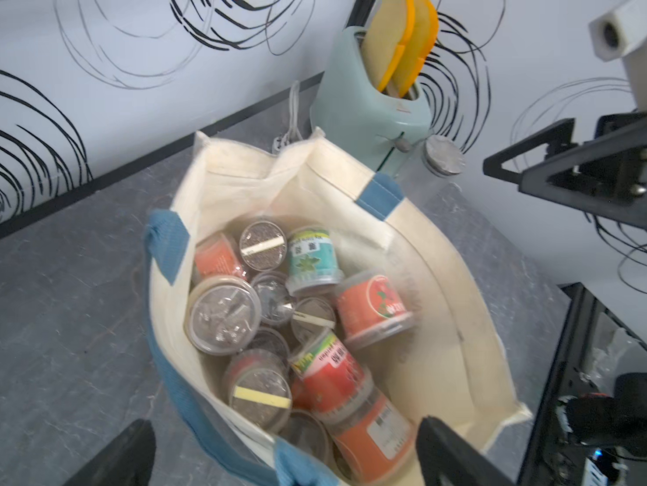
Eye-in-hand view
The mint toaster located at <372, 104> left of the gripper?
no
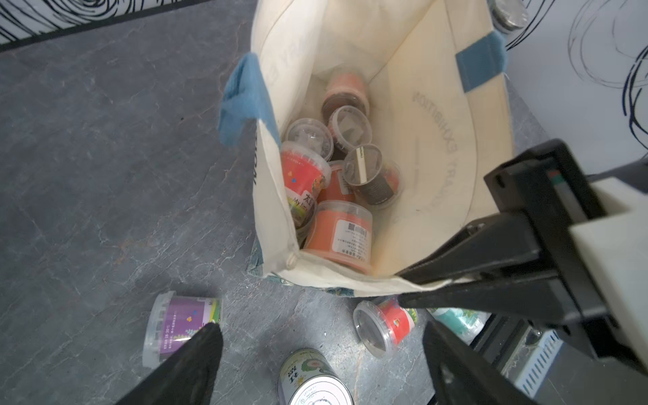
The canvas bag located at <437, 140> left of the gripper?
no
